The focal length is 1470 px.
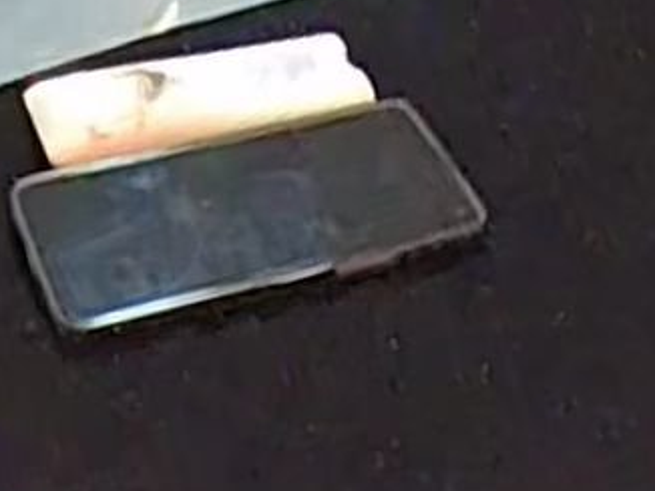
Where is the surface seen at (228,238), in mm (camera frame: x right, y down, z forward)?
(-36, -3, 524)

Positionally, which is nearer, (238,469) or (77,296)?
(77,296)

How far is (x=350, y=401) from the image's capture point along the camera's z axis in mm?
565

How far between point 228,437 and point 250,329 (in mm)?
71

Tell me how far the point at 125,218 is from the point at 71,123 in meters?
0.045

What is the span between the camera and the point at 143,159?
54.2 cm

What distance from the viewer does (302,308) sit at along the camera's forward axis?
521 millimetres

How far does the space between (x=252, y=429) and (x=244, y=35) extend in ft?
0.555

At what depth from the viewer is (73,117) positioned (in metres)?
0.557

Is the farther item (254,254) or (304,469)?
(304,469)

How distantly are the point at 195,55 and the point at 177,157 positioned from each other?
5.6 cm

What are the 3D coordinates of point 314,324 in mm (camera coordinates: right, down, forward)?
(-5, 28, 527)

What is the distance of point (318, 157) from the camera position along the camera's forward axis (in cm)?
55.6

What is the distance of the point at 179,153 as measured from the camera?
550 mm

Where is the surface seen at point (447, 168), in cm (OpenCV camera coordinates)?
(4.4, -2.9, 55.0)

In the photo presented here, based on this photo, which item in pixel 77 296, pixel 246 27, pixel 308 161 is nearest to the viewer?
pixel 77 296

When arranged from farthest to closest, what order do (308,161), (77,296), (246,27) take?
1. (246,27)
2. (308,161)
3. (77,296)

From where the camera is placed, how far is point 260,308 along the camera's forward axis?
0.516m

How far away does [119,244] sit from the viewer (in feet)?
1.672

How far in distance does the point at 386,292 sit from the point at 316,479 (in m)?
0.105

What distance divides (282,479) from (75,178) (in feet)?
0.504

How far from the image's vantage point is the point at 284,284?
51.9cm
